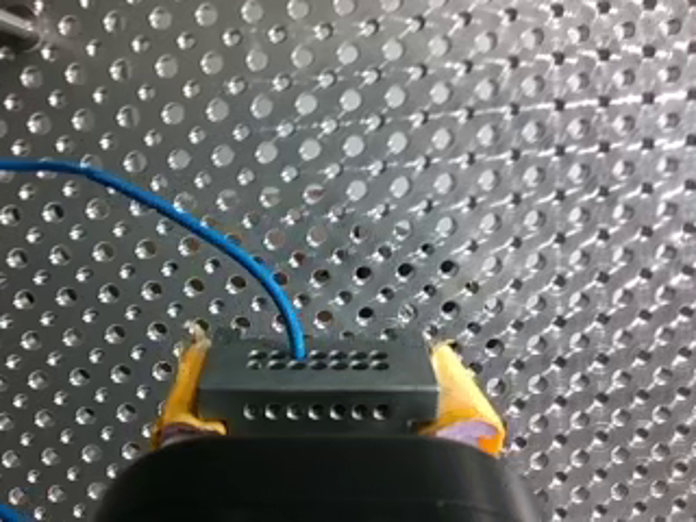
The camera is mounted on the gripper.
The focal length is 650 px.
Operator: Could you tell me how far apart the spot at pixel [9, 357] and the connector @ [318, 381] really are, in inches?
Robot: approximately 10.0 in
Operator: Could you tell me how far apart the spot at pixel [33, 294] and the spot at pixel [499, 407] really are, in inches?
Robot: approximately 9.0 in
Operator: Could you tell me how far apart the spot at pixel [634, 286] and the spot at pixel [403, 253] really are, in inches?
Robot: approximately 4.3 in
Operator: Could you tell me how far apart the spot at pixel [677, 420] and the spot at pixel [325, 290] really are, in inches?
Robot: approximately 7.3 in
